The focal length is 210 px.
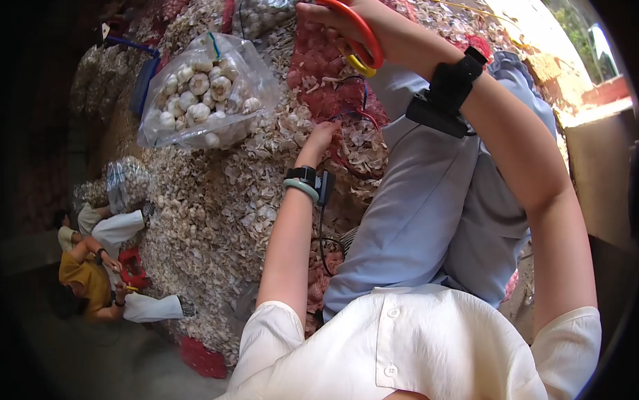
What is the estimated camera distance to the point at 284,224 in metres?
0.362

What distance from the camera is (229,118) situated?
400 millimetres

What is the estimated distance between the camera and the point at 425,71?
15.5 cm

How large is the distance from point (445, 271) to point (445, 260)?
0.76 inches

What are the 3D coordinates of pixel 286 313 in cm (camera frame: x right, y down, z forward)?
(-4.4, 14.9, 25.2)

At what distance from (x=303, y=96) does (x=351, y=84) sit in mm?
157

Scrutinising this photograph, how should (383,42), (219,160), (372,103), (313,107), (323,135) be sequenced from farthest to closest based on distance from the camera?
1. (219,160)
2. (313,107)
3. (372,103)
4. (323,135)
5. (383,42)

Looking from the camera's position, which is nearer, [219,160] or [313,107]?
[313,107]

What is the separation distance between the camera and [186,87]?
0.403m

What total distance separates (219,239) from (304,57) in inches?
32.45

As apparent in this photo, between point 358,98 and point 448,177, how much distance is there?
434mm

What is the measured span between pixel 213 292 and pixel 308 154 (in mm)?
949

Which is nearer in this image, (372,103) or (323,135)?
(323,135)

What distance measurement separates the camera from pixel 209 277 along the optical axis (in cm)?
93.7

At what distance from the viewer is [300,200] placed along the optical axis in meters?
0.384

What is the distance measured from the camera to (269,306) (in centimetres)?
25.7

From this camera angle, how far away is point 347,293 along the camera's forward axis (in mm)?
326

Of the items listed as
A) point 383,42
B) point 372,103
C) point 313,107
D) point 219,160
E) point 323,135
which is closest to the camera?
point 383,42

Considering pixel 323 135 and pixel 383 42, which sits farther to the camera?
pixel 323 135

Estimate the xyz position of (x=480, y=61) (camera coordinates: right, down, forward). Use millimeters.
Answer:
(148, -126, 122)

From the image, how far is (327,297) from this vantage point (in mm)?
360

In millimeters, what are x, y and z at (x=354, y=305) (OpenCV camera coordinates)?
(39, 119, 217)

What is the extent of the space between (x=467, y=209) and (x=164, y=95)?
0.723 metres
